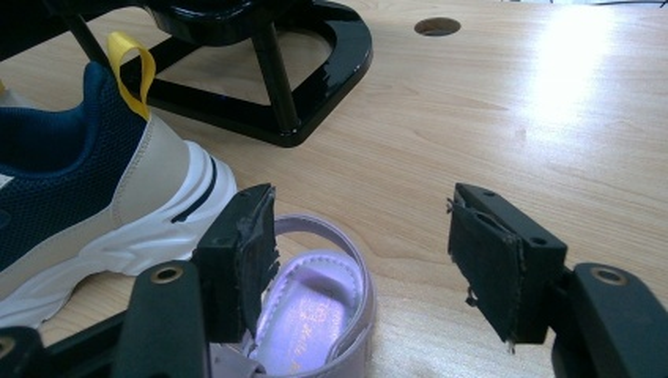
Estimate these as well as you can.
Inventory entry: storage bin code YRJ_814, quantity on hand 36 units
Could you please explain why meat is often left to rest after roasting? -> Resting lets the juices settle back into the meat so that it stays moist when cut.
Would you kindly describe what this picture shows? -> A black two-jawed gripper is held over a light wooden table with a dark blue and beige sneaker, a light purple sandal and a glossy black frame on it.
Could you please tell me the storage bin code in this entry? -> YRJ_814
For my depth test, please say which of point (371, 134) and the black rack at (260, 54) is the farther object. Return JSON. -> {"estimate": "point (371, 134)"}
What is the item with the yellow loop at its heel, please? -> A sneaker
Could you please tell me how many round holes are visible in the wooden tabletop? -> One
